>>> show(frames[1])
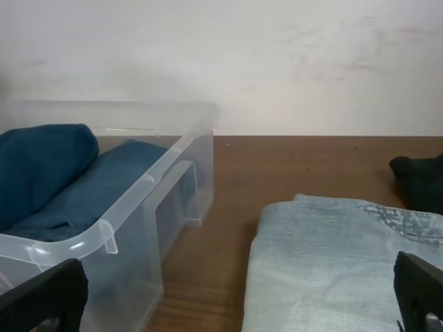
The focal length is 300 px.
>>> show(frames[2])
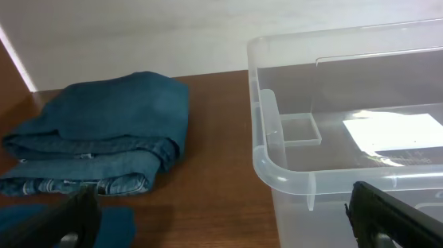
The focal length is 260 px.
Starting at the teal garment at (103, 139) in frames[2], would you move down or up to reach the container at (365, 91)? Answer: up
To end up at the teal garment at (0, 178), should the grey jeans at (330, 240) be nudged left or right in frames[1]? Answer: left
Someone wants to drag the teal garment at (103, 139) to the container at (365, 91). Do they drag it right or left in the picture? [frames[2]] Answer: right
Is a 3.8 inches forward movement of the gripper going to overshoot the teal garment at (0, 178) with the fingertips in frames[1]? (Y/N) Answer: N
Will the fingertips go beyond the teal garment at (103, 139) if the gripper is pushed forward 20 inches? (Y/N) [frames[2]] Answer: Y
